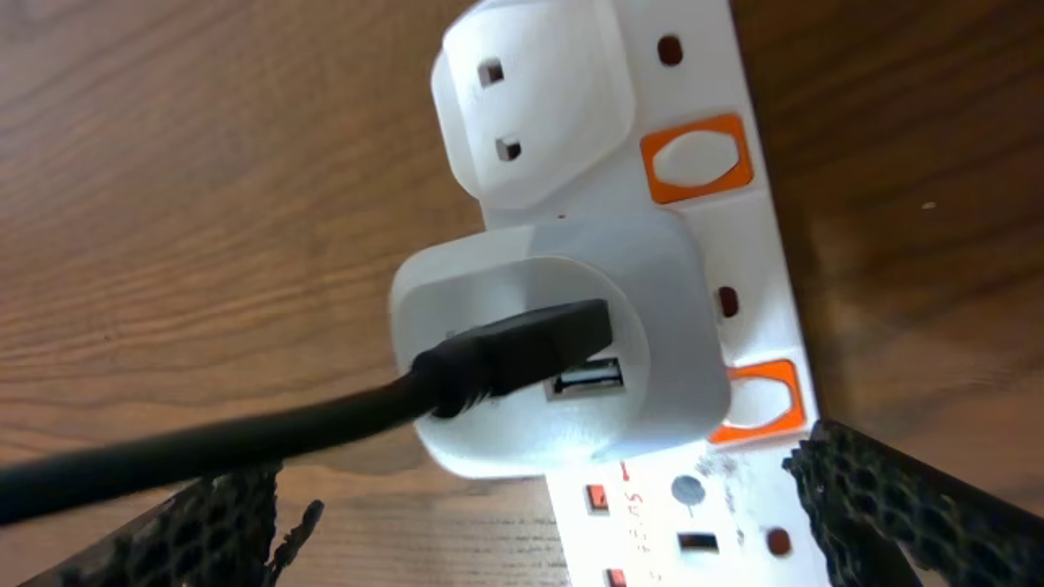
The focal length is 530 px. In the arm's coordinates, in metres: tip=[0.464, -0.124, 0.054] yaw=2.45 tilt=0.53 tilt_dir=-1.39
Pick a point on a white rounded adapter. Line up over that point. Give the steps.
White rounded adapter: at (637, 405)
Spot straight below the gripper: (529, 472)
Offset right in the picture: about 0.020 m
Offset up in the picture: about 0.015 m
Picture right, in the arm's axes = (cos(yaw), sin(yaw)) = (cos(2.45), sin(2.45)) = (-0.770, 0.638)
Picture up, in the arm's axes = (-sin(yaw), cos(yaw)) = (-0.638, -0.770)
Move = offset right * picture right + offset up * picture up = 0.020 * (-0.770, 0.638) + 0.015 * (-0.638, -0.770) = (-0.025, 0.001) m
New position = tip + move = (0.464, -0.124) + (-0.025, 0.001) = (0.439, -0.123) m
Distance to move = sqrt((-0.025)^2 + 0.001^2) = 0.025 m
Already lined up (within 0.02 m)? 0.025 >= 0.02, so no
